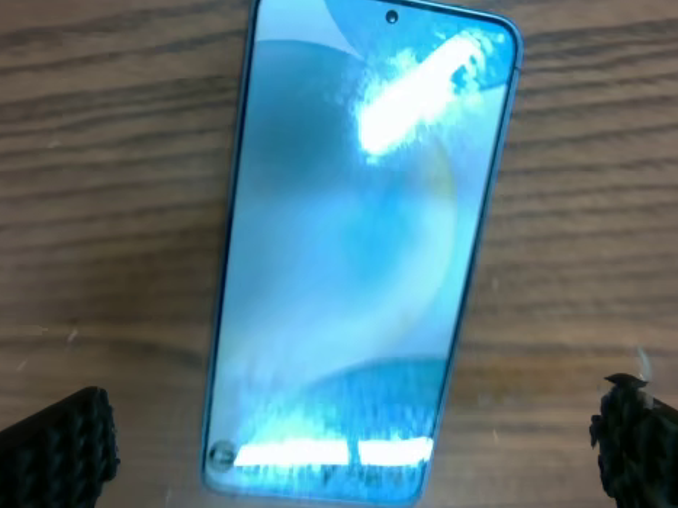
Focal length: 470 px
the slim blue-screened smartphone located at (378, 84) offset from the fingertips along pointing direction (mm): 66
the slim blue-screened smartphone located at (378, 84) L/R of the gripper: right
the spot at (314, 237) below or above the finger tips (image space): above
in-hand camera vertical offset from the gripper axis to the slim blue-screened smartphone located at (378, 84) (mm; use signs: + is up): +55
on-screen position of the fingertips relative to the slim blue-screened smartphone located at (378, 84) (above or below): below
